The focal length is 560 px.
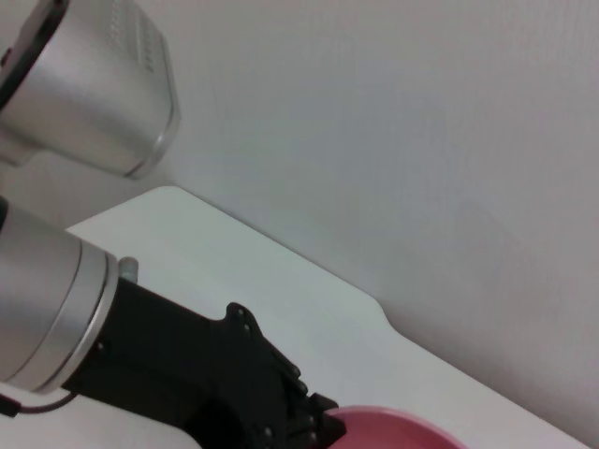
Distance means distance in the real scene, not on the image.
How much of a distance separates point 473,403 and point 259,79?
35.5cm

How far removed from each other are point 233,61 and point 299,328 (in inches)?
10.88

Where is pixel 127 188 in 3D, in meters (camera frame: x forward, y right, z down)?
(0.848, -0.265, -0.056)

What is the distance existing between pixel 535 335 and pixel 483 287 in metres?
0.053

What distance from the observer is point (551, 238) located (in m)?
0.405

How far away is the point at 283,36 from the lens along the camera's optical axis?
1.664 ft

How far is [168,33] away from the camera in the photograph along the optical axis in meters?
0.635

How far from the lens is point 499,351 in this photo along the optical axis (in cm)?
49.0

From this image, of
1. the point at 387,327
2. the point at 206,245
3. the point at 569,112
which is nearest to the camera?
the point at 569,112

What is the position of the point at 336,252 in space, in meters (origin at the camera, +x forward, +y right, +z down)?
(0.592, 0.032, 0.028)

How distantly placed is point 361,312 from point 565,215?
238mm

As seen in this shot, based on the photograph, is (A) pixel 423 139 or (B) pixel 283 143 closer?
(A) pixel 423 139

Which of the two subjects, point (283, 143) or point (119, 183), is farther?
point (119, 183)

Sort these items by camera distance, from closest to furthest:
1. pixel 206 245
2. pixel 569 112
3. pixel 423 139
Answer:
1. pixel 569 112
2. pixel 423 139
3. pixel 206 245

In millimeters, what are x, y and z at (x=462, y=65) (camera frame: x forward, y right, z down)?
(395, 109, -111)

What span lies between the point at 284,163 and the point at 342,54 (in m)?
0.150

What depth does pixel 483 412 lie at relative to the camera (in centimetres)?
46.8

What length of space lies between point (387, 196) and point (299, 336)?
0.527 ft

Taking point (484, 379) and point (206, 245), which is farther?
point (206, 245)

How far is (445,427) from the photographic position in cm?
45.8

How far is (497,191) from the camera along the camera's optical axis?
42.0cm

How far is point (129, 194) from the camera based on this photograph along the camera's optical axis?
85.3 centimetres

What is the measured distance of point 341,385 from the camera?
1.630ft
